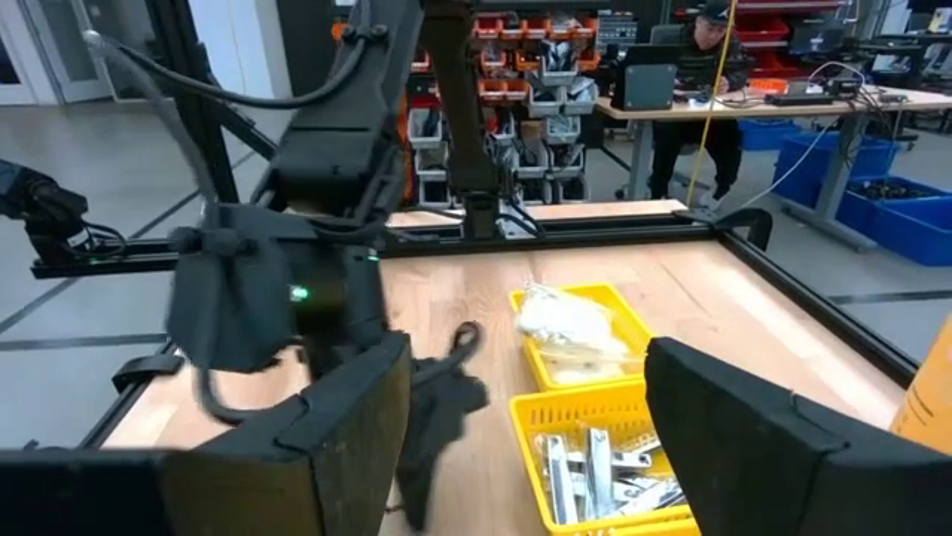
**Question:** How far forward until the jaws are level with the yellow bin at column 629, row 329 in centimeters?
**Answer:** Around 31.9 cm forward.

**Question:** The yellow bin at column 629, row 329 is to the right of the end effector, true?
**Answer:** Yes.

